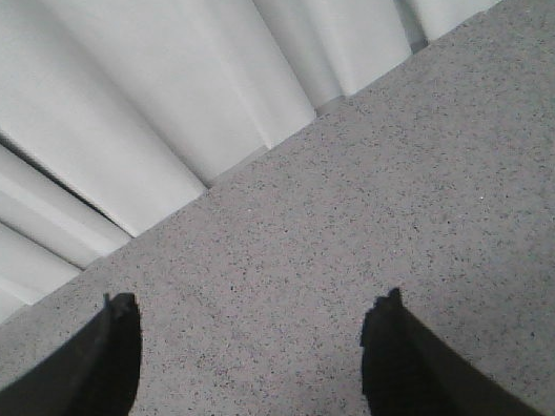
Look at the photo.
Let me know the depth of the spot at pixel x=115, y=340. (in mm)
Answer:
92 millimetres.
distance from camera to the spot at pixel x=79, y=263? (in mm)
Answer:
614 millimetres.
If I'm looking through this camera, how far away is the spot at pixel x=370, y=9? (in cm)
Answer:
54 centimetres.
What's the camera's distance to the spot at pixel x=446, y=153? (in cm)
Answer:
53 centimetres.
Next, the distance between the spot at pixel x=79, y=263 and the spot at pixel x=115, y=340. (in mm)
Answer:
564 millimetres.
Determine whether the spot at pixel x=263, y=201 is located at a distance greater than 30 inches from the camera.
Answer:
No.
